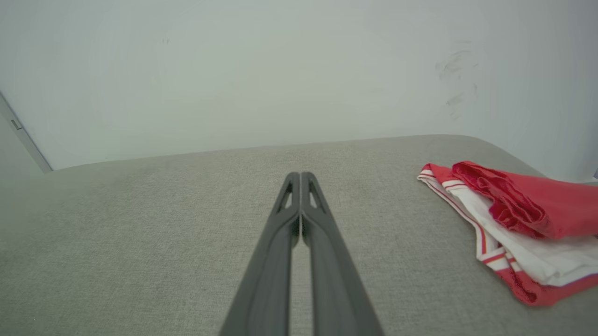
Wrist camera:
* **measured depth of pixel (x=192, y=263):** 25 cm.
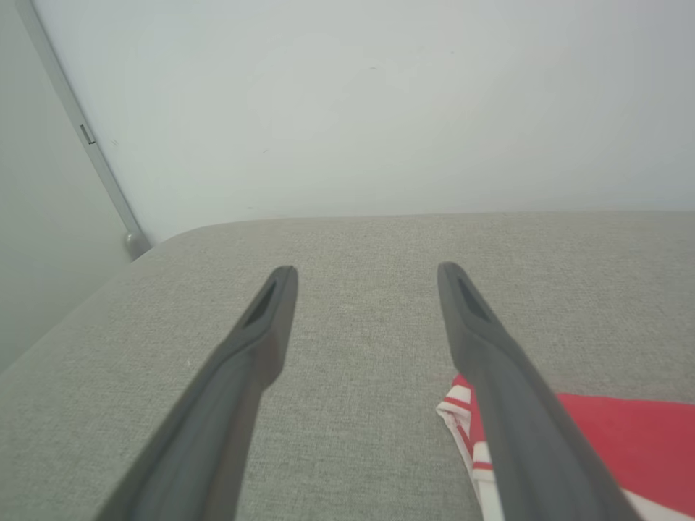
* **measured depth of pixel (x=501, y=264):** 32 cm.
